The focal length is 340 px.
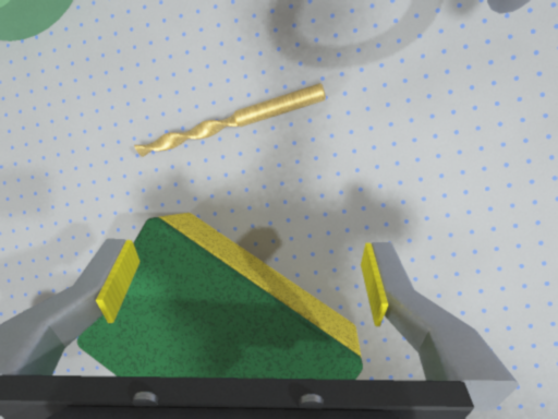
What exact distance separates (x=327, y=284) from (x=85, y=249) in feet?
0.432

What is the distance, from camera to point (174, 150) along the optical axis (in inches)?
6.91

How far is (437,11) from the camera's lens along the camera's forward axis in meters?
0.153

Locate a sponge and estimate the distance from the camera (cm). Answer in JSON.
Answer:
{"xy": [217, 314], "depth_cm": 13.5}

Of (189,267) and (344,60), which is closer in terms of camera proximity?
(189,267)

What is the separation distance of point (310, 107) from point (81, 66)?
12.4 centimetres

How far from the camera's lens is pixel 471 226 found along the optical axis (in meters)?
0.155

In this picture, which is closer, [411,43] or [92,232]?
[411,43]

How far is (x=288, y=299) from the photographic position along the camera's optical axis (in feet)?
0.467

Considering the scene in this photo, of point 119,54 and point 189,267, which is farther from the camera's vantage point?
point 119,54

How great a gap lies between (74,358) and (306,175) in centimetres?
16.4

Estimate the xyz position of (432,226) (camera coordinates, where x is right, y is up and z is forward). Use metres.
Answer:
(0.071, -0.008, 0.158)

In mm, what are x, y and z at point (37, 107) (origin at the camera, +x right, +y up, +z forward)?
(-132, 56, 186)

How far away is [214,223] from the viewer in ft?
0.571

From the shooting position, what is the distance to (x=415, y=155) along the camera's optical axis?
15.7 cm

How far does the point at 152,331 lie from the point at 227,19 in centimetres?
14.9

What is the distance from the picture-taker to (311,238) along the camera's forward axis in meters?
0.167

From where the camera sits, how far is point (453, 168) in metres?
0.155
